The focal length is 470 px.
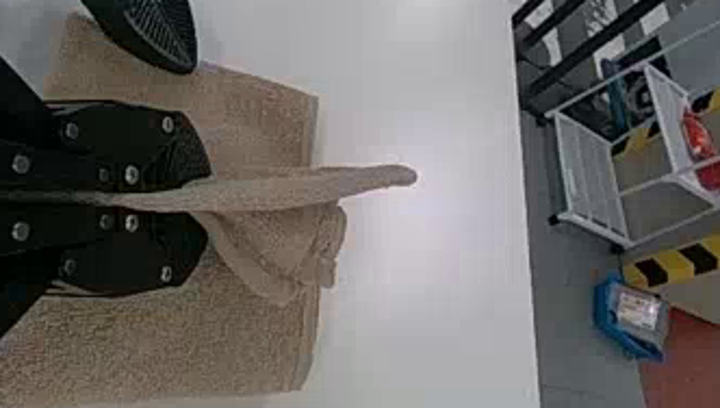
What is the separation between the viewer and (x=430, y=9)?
54.5cm

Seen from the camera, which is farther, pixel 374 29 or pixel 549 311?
pixel 549 311

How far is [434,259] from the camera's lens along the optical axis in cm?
39.5

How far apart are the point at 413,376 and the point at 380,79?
0.885 ft

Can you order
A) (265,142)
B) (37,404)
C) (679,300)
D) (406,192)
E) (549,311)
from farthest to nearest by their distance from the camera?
(679,300), (549,311), (406,192), (265,142), (37,404)

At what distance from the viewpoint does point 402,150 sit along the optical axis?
1.401 feet

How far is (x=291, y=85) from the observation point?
0.393 m

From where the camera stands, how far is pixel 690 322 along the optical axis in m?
2.161

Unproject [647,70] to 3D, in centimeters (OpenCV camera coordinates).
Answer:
(110.7, -51.4, 176.3)

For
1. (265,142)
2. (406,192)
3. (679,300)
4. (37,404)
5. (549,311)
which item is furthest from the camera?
(679,300)

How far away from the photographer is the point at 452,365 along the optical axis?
0.362 metres

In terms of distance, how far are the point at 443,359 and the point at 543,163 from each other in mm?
1865

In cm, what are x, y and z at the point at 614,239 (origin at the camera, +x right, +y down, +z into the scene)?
(106.5, 14.9, 193.4)

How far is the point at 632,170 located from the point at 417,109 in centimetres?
201.9

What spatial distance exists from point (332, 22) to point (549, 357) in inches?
59.30

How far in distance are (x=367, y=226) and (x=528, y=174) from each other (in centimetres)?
174.3

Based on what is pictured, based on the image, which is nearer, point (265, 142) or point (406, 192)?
point (265, 142)

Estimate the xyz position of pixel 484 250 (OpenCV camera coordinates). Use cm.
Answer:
(11.4, 4.3, 42.9)

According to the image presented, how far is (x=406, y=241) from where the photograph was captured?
0.388m

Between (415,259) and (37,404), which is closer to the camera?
(37,404)

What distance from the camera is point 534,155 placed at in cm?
204.5

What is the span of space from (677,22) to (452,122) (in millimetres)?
2343

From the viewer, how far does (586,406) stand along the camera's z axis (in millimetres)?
1595
